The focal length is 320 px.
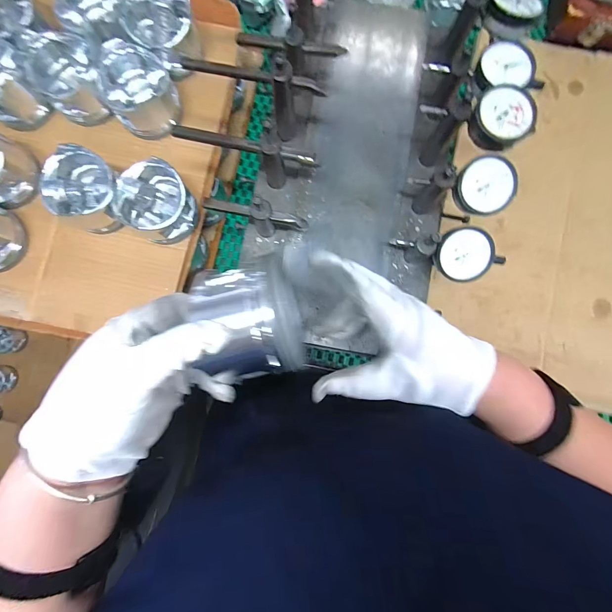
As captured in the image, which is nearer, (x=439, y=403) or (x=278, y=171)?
(x=439, y=403)

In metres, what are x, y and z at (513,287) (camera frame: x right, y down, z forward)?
(0.332, -0.030, 0.516)

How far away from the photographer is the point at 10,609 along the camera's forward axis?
19.6 centimetres

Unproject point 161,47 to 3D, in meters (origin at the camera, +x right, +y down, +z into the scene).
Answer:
(-0.183, -0.328, 0.409)

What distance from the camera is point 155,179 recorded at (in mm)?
416

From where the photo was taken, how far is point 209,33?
1.514ft

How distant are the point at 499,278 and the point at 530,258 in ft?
0.225

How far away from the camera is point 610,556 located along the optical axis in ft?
0.562

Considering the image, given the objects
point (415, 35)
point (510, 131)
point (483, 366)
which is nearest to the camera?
point (483, 366)

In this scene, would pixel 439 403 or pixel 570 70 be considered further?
pixel 570 70

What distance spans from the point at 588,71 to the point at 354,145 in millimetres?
505

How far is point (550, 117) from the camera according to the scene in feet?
1.793

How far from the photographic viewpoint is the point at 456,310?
20.27 inches

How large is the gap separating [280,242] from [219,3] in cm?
37.6

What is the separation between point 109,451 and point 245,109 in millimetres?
541

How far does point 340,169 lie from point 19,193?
42.0 centimetres

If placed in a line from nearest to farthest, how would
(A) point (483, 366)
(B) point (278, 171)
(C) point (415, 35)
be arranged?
(A) point (483, 366) < (B) point (278, 171) < (C) point (415, 35)

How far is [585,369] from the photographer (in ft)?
1.699

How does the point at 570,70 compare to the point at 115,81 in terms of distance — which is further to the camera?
the point at 570,70

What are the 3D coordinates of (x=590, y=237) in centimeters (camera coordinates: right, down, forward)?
(47.4, -11.5, 53.7)

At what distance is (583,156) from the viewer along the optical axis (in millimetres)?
559

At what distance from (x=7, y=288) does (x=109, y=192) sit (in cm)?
20.5

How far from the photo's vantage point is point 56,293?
438 millimetres
